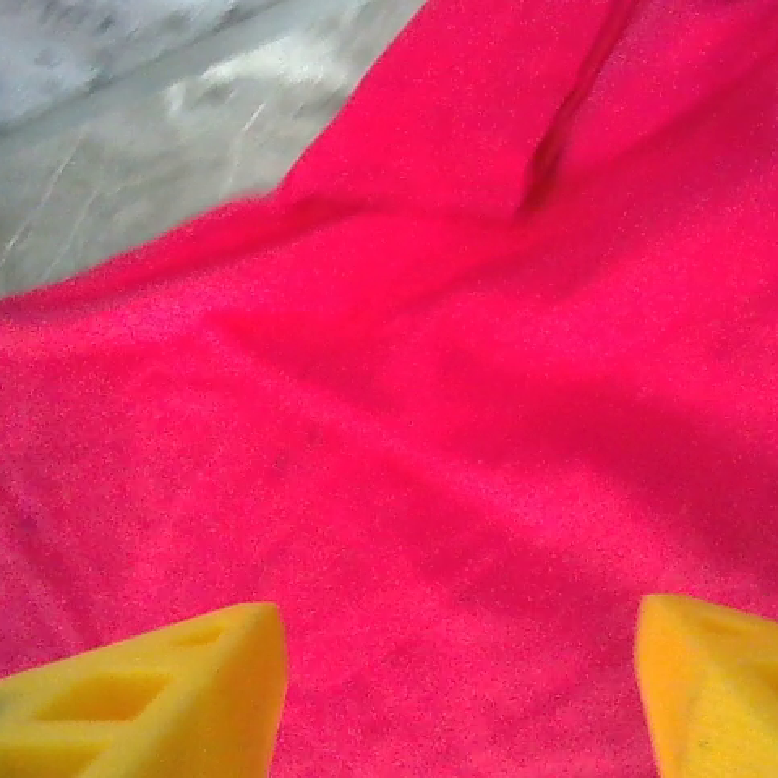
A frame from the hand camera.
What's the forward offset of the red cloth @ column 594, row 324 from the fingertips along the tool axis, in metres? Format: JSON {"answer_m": 0.113}
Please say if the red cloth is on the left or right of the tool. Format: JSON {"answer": "right"}
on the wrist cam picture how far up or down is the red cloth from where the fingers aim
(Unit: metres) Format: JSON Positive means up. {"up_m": 0.008}
